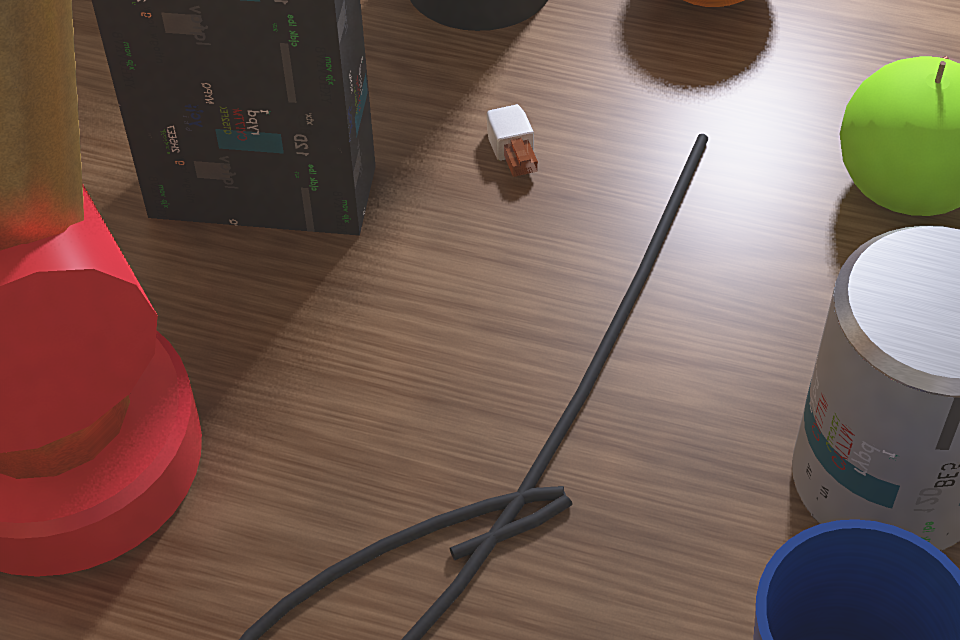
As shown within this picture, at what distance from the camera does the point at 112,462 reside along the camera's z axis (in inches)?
22.95

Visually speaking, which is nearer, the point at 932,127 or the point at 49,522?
the point at 49,522

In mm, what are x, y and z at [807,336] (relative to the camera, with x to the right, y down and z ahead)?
(137, 7, 660)

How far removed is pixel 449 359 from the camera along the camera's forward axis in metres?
0.66

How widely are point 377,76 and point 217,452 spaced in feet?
0.74

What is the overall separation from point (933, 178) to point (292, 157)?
0.880 ft

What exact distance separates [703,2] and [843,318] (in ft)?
0.95

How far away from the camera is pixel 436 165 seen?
72.6 centimetres

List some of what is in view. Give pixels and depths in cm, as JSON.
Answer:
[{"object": "plug", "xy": [512, 139], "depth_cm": 71.7}]

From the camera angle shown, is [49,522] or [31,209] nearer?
[31,209]

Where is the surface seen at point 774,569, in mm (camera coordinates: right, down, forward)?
(87, 74, 468)

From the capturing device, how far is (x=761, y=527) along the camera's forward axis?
0.60m

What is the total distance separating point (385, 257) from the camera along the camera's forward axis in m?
0.69

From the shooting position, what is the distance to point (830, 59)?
2.517 feet

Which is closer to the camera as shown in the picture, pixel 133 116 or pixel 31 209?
pixel 31 209

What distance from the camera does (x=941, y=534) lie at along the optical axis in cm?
57.9

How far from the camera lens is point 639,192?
71.3 centimetres

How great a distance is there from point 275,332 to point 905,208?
274 mm
